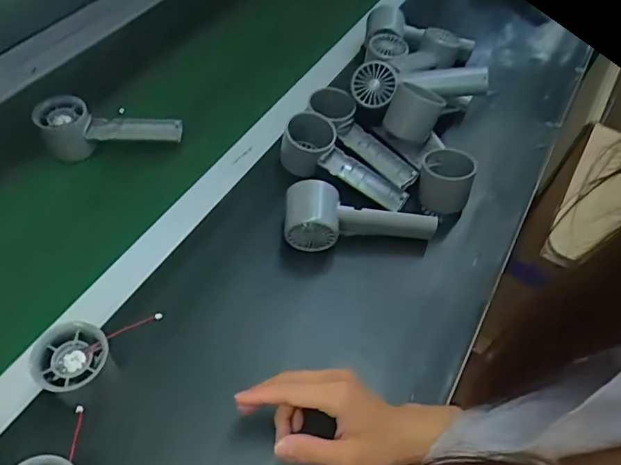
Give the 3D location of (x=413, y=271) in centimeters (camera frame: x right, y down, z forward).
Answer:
(10.6, 4.0, 51.6)

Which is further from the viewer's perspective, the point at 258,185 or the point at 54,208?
the point at 54,208

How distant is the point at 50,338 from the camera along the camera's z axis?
401mm

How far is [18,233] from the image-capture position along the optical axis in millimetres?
637

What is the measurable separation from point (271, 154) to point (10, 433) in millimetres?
380

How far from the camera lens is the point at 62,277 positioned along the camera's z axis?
67.6 cm

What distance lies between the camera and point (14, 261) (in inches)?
25.60

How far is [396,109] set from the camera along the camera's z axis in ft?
1.818

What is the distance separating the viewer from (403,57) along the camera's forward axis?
624 mm

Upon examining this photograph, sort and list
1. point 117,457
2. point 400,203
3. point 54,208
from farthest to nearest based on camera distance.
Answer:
point 54,208
point 400,203
point 117,457

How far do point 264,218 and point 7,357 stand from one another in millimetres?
428

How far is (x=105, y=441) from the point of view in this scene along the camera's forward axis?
1.330ft

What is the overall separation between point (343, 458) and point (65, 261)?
0.487 meters

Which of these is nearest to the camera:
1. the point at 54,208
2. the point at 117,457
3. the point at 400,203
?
the point at 117,457

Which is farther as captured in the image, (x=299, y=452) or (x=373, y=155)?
(x=373, y=155)

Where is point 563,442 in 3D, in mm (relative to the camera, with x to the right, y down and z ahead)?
(99, 82, 197)

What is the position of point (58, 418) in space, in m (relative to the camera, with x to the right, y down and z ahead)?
(-0.206, 0.152, 0.411)

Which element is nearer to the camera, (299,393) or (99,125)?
(299,393)

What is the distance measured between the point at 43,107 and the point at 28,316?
0.937 ft

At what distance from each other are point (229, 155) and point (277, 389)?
314 mm

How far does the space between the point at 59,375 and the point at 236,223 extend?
212 mm

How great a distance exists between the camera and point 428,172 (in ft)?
1.793

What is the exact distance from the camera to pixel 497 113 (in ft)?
2.143
